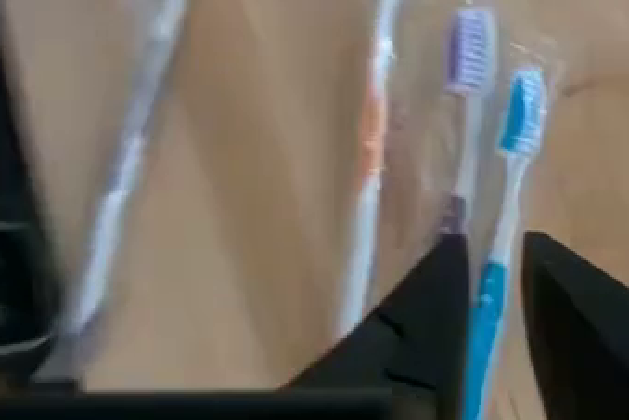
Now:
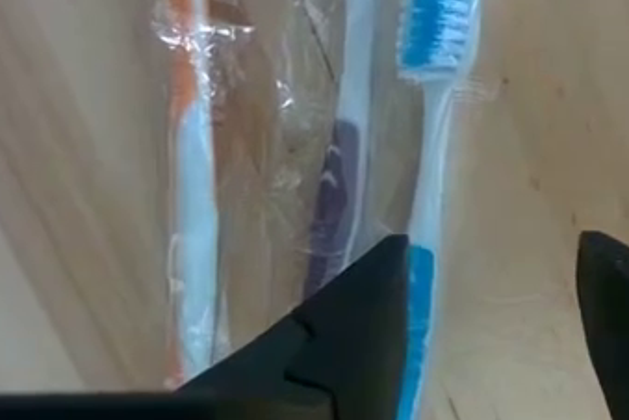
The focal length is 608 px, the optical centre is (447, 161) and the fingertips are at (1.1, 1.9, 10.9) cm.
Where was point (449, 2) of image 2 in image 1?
[529, 113]
